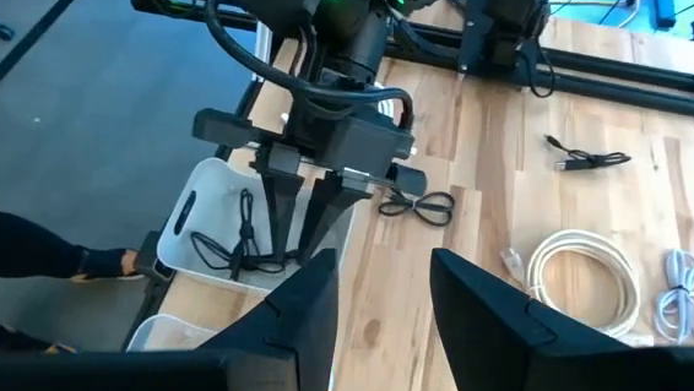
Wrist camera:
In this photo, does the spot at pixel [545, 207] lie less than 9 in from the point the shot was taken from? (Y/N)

N

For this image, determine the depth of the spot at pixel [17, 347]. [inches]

roughly 41.2 in

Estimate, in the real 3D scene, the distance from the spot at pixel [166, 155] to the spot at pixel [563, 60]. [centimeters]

roughly 141.4 cm

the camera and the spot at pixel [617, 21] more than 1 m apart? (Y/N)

Y

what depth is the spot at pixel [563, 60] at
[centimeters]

roughly 66.6 cm

